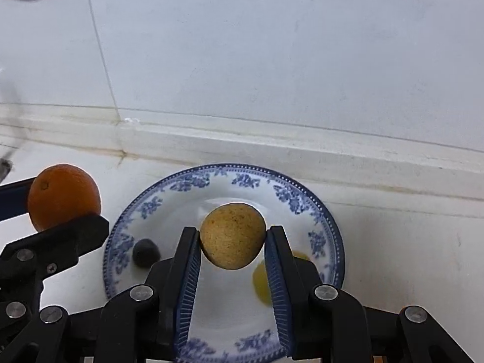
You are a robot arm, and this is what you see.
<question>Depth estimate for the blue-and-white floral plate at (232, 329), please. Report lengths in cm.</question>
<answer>It's about 21.3 centimetres away.</answer>
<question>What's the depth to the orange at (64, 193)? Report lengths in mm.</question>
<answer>The camera is 123 millimetres from the orange at (64, 193).</answer>
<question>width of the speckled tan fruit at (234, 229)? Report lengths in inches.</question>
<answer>1.1 inches wide.</answer>
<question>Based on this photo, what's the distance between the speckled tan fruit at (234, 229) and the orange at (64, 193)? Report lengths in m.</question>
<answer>Approximately 0.079 metres.</answer>
